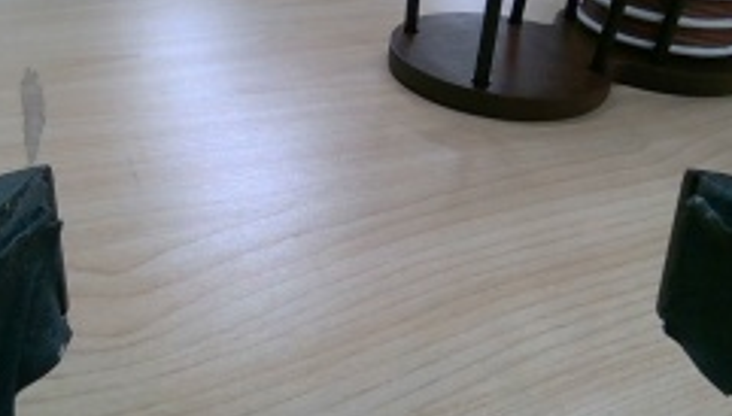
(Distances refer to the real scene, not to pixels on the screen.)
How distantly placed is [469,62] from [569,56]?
0.180ft

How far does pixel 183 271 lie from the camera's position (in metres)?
0.194

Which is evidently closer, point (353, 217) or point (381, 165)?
point (353, 217)

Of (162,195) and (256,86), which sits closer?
(162,195)

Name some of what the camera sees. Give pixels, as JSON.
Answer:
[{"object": "dark two-ring wire holder", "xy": [502, 50]}]

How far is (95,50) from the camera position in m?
0.318

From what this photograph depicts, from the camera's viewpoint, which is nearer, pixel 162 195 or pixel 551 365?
pixel 551 365

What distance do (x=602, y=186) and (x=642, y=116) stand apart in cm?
7.5

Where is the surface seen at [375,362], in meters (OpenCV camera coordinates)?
(0.002, 0.040, 0.174)

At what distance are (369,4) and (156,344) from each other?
11.74 inches

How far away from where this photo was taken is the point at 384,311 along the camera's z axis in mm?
190

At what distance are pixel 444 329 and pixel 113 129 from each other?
6.16 inches

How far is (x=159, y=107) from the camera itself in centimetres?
27.5

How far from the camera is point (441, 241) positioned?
22.0 cm

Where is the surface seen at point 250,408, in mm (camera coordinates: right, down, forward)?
(-28, 48, 158)

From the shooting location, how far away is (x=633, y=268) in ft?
0.716

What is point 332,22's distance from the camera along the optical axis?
380 mm

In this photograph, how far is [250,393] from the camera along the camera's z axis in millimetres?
162
